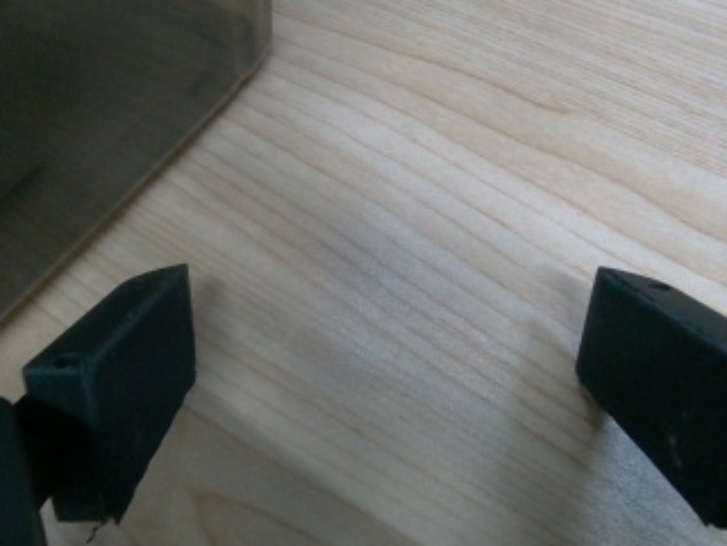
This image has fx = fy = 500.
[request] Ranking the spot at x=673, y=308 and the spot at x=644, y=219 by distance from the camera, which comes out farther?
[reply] the spot at x=644, y=219
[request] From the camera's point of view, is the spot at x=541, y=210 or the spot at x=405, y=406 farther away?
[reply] the spot at x=541, y=210
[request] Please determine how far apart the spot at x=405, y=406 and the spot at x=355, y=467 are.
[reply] about 1.5 cm
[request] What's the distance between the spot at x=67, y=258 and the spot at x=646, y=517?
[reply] about 12.9 cm
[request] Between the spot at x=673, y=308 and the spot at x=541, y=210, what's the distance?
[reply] about 5.1 cm
